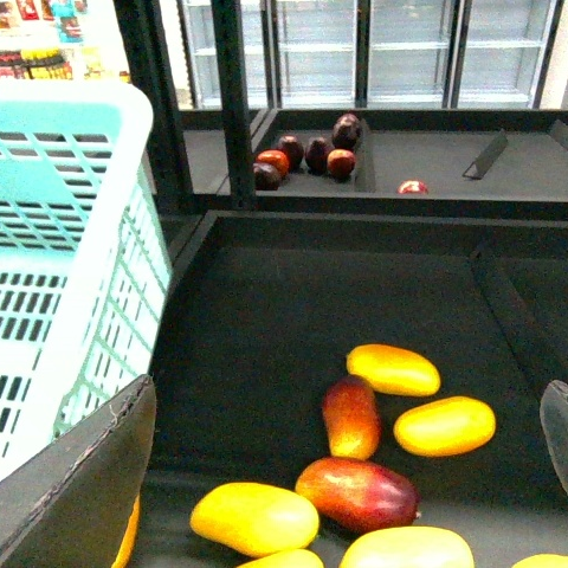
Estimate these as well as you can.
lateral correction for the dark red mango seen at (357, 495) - Right.
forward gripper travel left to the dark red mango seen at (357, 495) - 22cm.
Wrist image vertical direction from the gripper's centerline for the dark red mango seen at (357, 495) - Down.
